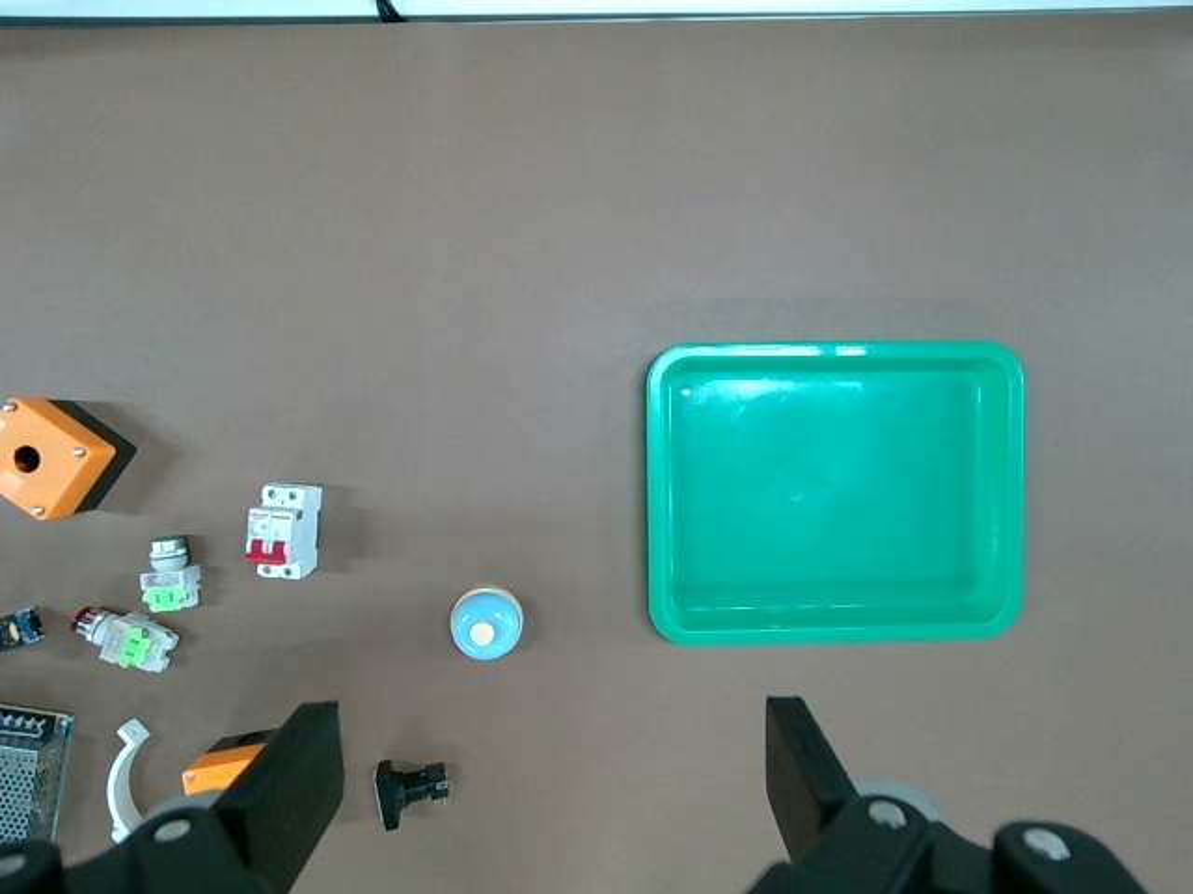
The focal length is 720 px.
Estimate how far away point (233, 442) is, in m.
0.642
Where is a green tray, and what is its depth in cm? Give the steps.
Pixel: (670, 485)
Endpoints: (645, 495), (1022, 489)
Size in the image = √((1022 - 645)² + (495 - 489)²) = 377 px
True size ≈ 33.6 cm
Depth = focal length · true size / size in the image = 720 · 33.6 / 377 = 64.2 cm
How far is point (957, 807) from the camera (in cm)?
67.4
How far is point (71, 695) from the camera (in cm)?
64.8
